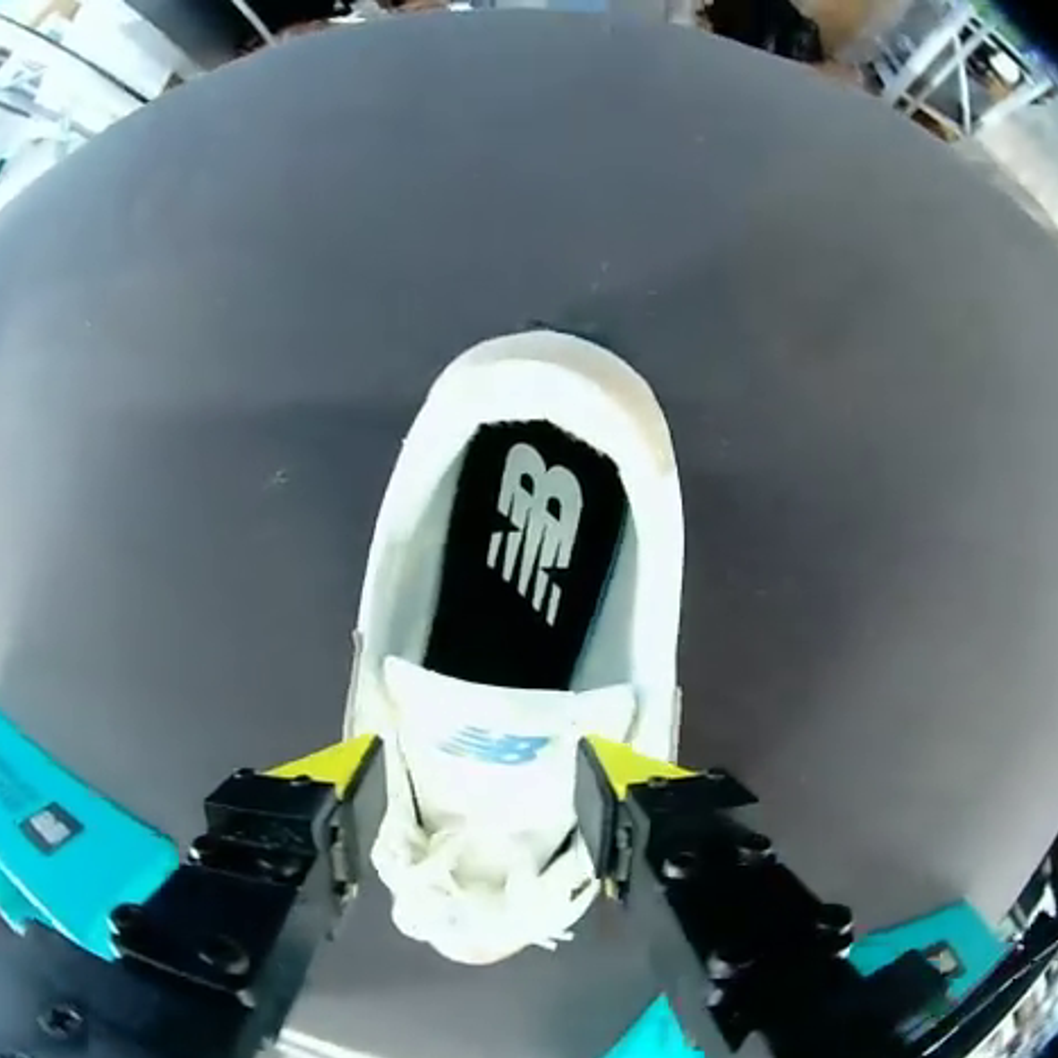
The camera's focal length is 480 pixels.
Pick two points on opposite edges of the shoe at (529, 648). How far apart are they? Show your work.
Physical size ≈ 8.8 cm
Edge pixels: (356, 639), (675, 656)
Apparent size = √((675 - 356)² + (656 - 639)²) = 319 px
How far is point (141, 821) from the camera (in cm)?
28.5
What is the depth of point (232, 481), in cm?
22.5
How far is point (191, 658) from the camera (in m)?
0.246
